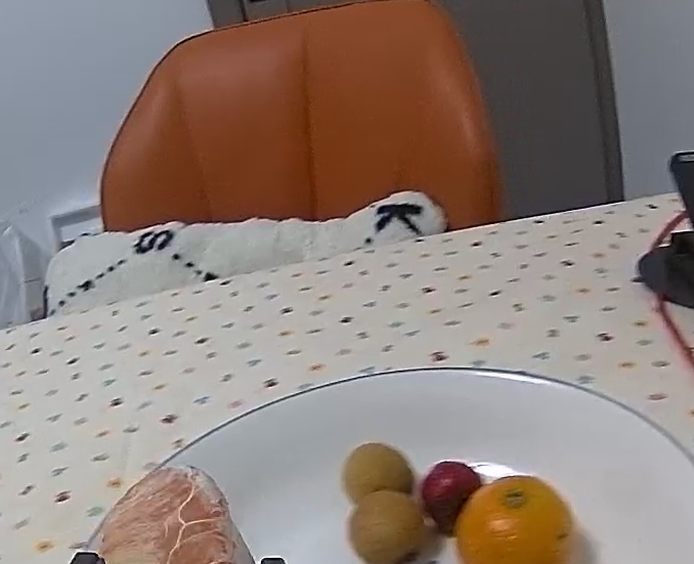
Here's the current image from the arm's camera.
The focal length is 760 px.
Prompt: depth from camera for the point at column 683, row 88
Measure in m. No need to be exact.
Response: The camera is 1.40 meters from the point at column 683, row 88.

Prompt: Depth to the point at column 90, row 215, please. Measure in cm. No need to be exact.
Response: About 173 centimeters from the camera.

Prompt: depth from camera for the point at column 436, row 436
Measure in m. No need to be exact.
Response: About 0.29 meters from the camera.

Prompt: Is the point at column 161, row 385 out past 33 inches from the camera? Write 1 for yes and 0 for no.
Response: 0

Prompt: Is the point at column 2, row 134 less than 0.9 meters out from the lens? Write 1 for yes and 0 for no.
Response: 0

